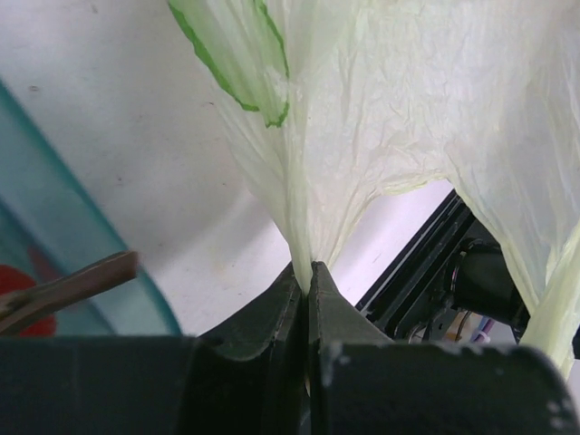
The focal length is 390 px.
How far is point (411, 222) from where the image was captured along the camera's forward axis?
303mm

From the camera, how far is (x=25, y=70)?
145mm

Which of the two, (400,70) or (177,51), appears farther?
(400,70)

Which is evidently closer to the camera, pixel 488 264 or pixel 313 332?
pixel 313 332

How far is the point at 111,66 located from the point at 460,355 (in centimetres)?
17.0

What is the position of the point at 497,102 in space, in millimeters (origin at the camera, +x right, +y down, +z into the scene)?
(126, -70, 228)

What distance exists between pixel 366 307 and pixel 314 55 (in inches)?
7.00

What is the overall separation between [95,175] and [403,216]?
0.21m

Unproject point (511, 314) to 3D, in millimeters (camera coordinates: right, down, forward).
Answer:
(177, 78, 297)

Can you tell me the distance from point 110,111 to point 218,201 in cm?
6.2

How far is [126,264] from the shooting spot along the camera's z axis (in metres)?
0.09

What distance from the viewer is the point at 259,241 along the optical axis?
0.716 feet

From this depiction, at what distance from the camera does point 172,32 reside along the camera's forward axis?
171 millimetres

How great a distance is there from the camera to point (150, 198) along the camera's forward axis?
0.586 feet

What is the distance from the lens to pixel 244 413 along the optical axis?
51mm

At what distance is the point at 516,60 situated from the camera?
22.3 centimetres

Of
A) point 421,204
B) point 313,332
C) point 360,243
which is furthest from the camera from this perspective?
point 421,204

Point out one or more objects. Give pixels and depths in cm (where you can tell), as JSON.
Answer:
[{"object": "pale-green film", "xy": [448, 110]}, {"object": "brown stem", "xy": [58, 285], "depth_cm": 8.3}]
